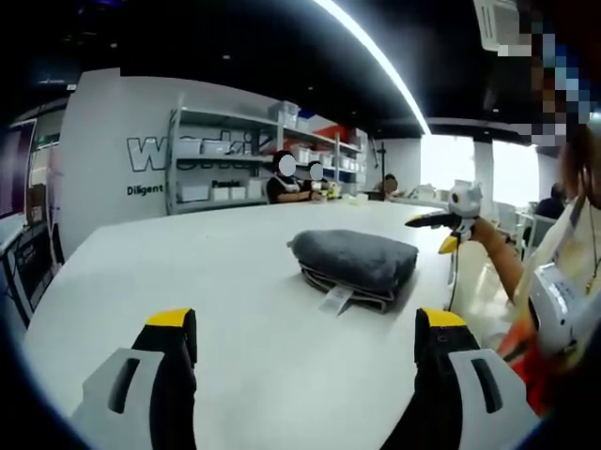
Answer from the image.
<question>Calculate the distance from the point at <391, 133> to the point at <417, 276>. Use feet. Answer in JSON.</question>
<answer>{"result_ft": 21.3}</answer>
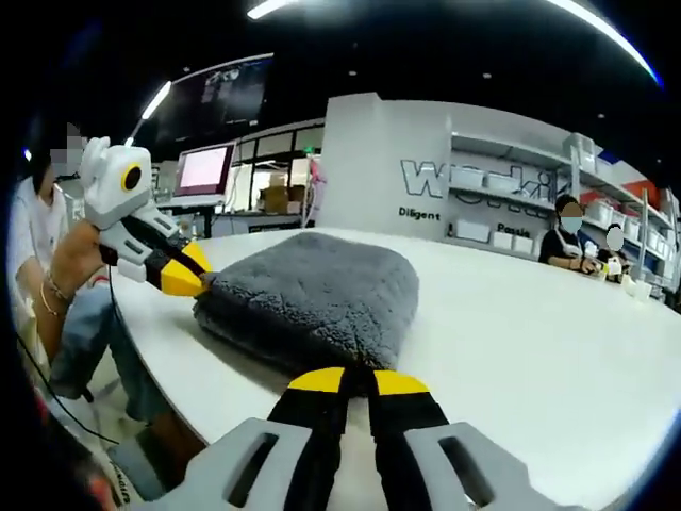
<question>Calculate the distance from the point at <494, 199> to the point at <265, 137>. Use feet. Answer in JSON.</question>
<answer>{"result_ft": 14.1}</answer>
